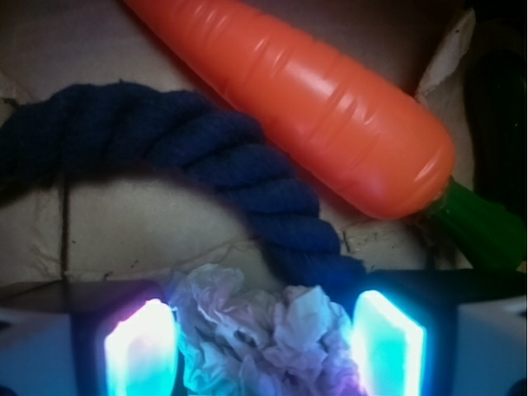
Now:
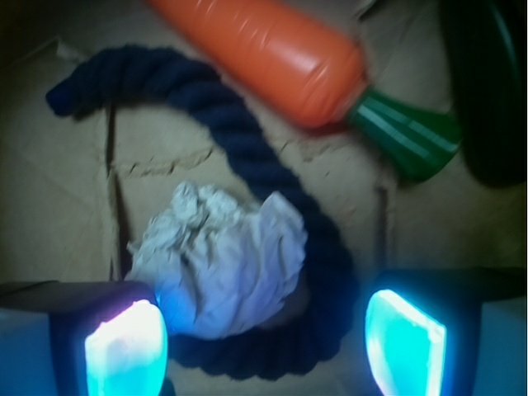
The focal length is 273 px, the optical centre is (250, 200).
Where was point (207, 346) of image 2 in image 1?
out of view
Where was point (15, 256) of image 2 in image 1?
out of view
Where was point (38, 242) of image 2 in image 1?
out of view
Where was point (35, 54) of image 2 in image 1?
out of view
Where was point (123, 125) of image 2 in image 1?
[82, 212]
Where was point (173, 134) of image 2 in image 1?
[171, 224]
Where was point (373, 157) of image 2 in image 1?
[418, 244]
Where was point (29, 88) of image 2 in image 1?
out of view
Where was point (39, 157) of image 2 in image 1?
out of view
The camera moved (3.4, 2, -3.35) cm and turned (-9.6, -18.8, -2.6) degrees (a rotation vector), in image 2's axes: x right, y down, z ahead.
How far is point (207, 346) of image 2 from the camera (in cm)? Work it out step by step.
In image 1: out of view, so can't triangulate
Depth by eye ≈ 9.4 cm
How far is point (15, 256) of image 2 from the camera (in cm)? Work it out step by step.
In image 1: out of view, so can't triangulate
Depth by eye ≈ 12.2 cm
